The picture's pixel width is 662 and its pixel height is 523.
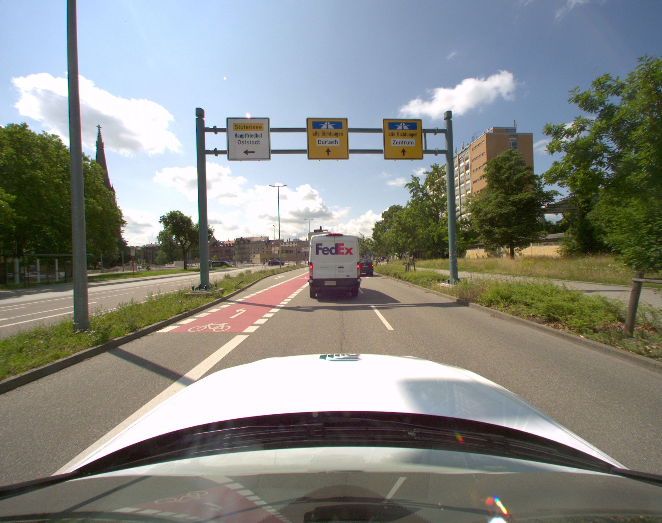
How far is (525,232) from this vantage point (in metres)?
21.6

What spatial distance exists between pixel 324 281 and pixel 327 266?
56 cm

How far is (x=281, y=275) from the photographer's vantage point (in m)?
26.7

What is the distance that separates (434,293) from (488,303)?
336 centimetres

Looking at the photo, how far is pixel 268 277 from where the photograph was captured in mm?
23275

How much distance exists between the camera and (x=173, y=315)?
266 inches

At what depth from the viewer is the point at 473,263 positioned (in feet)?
72.9

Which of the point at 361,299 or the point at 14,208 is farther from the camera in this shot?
the point at 14,208

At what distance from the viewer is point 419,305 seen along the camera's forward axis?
8088mm

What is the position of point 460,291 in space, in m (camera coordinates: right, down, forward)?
(4.59, 1.03, 8.79)

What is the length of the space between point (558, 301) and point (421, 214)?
122 feet

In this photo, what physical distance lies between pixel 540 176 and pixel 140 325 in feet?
28.7

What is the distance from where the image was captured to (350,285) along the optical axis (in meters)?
9.31

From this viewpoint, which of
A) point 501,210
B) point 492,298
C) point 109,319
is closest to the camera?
point 109,319

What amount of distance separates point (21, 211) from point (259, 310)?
91.4 ft

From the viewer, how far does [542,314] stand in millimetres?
5466

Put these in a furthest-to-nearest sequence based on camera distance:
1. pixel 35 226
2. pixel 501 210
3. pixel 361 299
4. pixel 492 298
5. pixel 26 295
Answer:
pixel 35 226
pixel 501 210
pixel 26 295
pixel 361 299
pixel 492 298

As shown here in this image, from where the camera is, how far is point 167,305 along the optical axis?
731 centimetres

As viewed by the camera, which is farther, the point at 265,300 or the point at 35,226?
the point at 35,226

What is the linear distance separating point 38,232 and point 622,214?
4921 centimetres

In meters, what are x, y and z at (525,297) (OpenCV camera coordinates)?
(5.06, 0.93, 6.42)

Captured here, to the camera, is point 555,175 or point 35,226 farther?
point 35,226

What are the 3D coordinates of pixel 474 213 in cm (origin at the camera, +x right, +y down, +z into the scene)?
(1488, -492, 2563)
